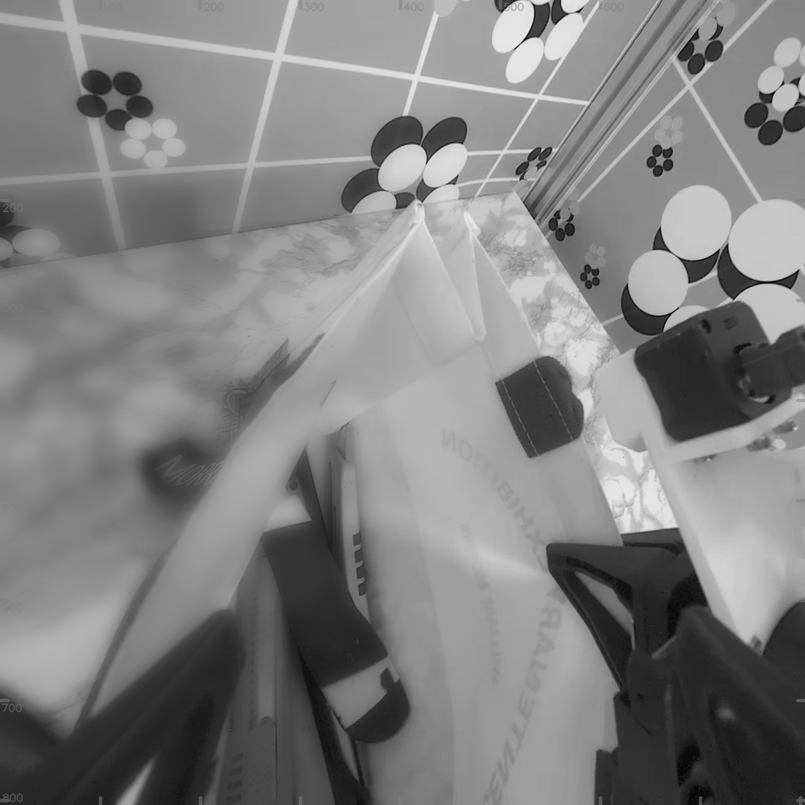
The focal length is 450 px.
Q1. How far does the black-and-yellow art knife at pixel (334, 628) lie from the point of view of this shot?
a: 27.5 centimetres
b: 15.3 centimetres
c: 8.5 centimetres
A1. a

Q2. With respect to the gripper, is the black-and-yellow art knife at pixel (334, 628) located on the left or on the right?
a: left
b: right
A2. a

